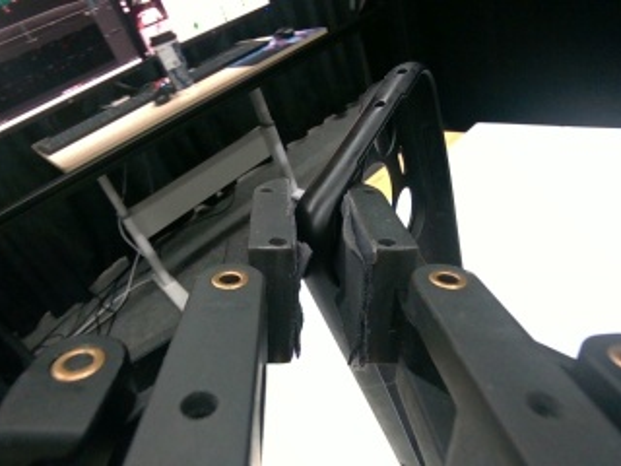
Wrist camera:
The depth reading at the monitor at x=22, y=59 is 130 cm.
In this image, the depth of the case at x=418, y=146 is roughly 16 cm.
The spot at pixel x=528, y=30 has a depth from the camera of 117 cm.
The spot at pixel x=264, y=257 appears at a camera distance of 9 cm.
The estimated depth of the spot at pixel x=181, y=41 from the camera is 160 cm.
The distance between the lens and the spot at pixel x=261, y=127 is 192 cm.
